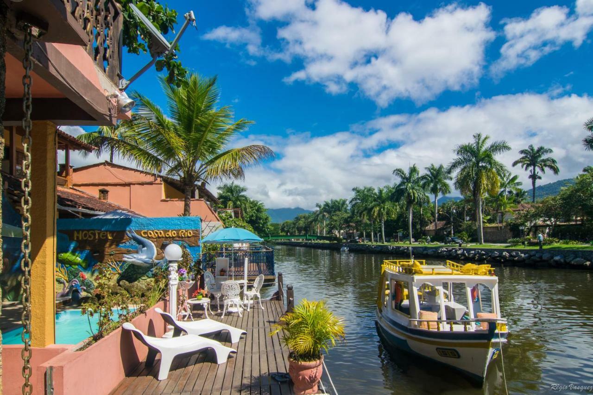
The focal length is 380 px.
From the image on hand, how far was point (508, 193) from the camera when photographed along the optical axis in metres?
72.1

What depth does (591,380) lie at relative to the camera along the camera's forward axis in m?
9.19

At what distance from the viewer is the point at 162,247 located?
464 inches

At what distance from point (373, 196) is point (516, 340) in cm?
5597

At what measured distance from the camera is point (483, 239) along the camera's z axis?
53.6 metres

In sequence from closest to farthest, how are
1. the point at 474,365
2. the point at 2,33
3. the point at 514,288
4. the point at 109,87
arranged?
the point at 2,33
the point at 109,87
the point at 474,365
the point at 514,288

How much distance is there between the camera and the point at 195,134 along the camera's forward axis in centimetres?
1399

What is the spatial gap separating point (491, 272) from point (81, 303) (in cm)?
1101

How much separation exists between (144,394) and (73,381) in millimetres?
1472

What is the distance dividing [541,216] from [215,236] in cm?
3747

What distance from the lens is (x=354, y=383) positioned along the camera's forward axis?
9414 mm

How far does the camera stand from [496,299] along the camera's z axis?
9703 mm

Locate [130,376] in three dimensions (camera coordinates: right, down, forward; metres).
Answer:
(-2.76, 2.99, 6.33)

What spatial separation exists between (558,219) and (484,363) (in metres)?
35.4

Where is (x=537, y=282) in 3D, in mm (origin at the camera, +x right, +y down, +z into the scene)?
(14969, 5273, 23594)

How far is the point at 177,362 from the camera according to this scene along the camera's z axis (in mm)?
7145

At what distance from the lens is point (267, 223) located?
7875 cm

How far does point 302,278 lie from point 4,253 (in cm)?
2403

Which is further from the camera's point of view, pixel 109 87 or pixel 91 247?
pixel 91 247

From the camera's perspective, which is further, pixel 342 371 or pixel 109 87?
pixel 342 371

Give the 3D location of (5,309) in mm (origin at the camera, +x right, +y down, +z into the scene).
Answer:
(-6364, 2454, 8305)

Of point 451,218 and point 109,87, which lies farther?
point 451,218

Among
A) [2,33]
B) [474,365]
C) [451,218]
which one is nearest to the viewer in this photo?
[2,33]
